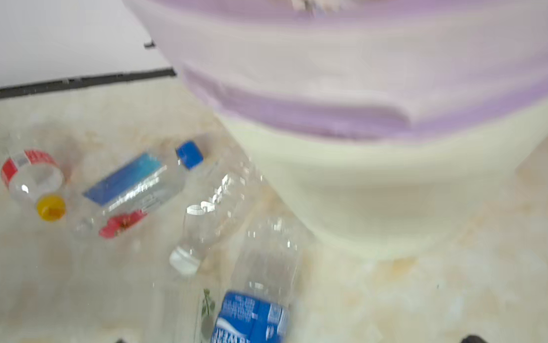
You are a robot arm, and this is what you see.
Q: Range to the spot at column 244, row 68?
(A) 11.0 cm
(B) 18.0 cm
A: A
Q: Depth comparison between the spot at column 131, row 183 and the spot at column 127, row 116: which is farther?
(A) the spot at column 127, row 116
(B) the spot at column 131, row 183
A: A
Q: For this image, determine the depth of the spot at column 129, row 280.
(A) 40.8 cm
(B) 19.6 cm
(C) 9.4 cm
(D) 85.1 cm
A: A
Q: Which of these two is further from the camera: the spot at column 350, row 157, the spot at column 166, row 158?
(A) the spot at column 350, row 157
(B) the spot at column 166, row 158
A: B
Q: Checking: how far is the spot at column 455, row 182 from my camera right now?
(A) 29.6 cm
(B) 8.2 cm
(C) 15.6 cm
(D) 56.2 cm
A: C
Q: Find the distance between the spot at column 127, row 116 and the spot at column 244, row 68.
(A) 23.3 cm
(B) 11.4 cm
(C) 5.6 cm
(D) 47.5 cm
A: D
